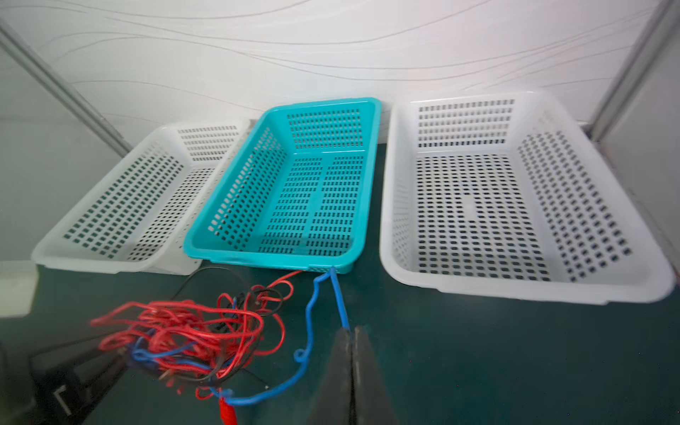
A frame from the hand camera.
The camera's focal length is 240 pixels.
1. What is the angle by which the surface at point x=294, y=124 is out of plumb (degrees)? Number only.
11
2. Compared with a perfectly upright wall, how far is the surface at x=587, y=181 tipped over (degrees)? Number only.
9
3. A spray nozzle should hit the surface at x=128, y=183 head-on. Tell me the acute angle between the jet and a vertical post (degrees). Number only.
78
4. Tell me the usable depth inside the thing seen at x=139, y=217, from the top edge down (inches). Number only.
3.9
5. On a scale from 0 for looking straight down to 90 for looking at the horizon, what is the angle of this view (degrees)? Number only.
40
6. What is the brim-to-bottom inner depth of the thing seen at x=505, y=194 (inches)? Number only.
3.9
